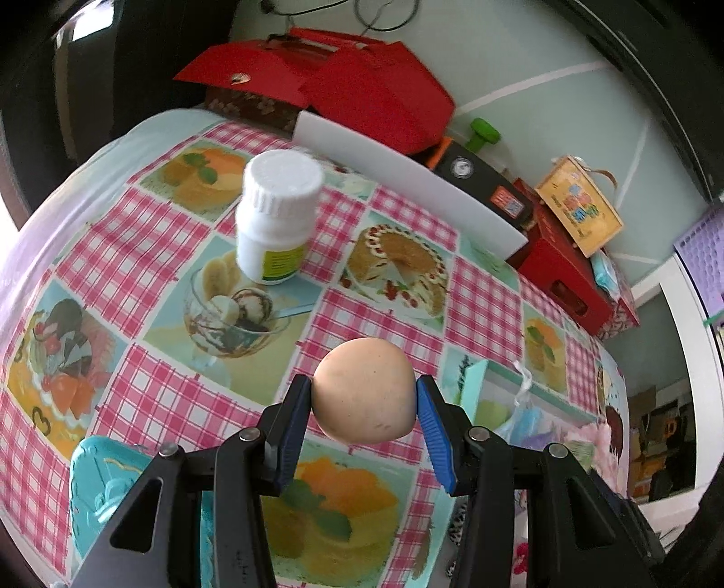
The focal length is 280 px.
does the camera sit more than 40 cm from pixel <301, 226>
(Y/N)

N

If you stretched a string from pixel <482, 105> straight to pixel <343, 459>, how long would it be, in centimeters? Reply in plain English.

The distance separating pixel <482, 105> and pixel <343, 459> is roughly 69.7 cm.

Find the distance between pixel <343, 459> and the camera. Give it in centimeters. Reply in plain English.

The camera is separated from pixel <343, 459> by 18.0 cm.

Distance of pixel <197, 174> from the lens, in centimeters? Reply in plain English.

Pixel <197, 174> appears at a camera distance of 23.8 cm.

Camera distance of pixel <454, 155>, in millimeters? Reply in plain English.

The distance from the camera to pixel <454, 155> is 327 mm.

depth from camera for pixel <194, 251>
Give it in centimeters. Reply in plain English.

From the lens, pixel <194, 251> is about 20.8 cm away.

